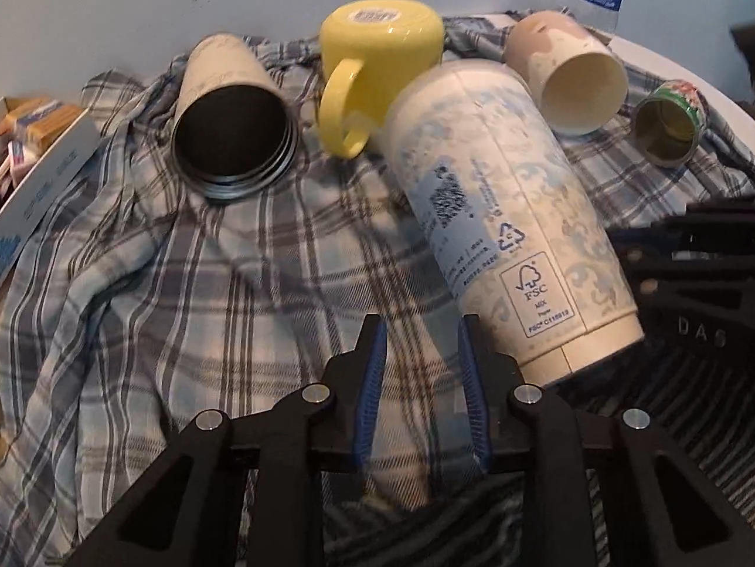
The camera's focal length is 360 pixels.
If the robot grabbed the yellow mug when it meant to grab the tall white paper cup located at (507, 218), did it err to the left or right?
Left.
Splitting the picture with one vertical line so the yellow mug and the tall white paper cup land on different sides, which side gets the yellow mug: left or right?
Left.
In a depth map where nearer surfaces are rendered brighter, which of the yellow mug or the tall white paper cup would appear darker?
The yellow mug.
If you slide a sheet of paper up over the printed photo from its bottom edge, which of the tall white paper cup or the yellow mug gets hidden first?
The tall white paper cup.
